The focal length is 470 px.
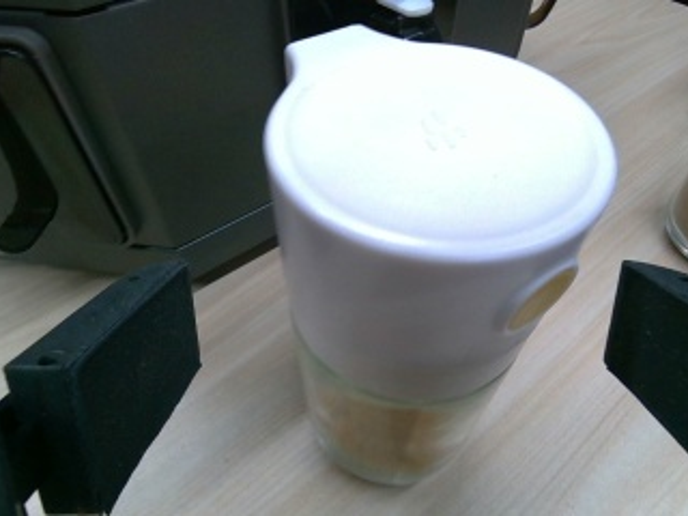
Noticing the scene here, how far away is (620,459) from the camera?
20.0cm

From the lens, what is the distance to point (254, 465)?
0.660 ft

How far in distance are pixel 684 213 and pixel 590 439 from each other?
0.503 feet

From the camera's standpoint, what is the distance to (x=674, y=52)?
44.0 cm

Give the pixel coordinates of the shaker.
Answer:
(437, 239)

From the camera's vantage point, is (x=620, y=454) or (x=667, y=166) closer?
(x=620, y=454)

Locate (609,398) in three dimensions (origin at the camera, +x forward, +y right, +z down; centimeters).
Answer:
(21.8, 12.7, 6.8)

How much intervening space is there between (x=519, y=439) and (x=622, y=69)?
0.375 m

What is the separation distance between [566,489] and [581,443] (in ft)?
0.074

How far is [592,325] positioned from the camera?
0.799 feet

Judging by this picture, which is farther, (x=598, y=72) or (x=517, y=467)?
(x=598, y=72)

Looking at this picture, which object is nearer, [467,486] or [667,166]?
[467,486]

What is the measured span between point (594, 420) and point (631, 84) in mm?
324

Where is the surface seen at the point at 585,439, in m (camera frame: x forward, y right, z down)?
(0.206, 0.109, 0.082)

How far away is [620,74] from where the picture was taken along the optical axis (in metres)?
0.411

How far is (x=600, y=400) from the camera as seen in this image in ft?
0.713

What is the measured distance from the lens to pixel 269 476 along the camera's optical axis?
0.199 meters

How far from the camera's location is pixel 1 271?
26.7 cm
